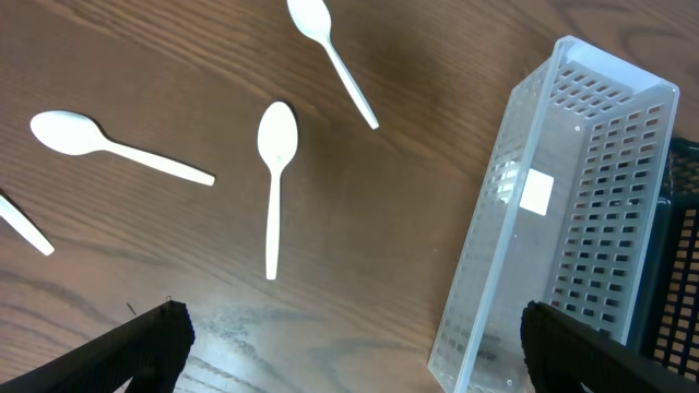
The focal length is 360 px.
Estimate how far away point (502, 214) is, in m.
0.305
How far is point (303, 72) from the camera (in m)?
0.363
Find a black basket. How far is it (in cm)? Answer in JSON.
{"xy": [663, 336], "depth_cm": 36.5}
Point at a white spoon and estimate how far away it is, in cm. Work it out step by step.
Position in the image: (277, 135)
Endpoints: (277, 102), (277, 260)
Apparent span = 260 - 102 = 158 px
Physical span: about 15.4 cm
Depth = focal length * physical span / apparent span = 360 * 15.4 / 158 = 35.1 cm
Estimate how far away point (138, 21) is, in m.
0.342
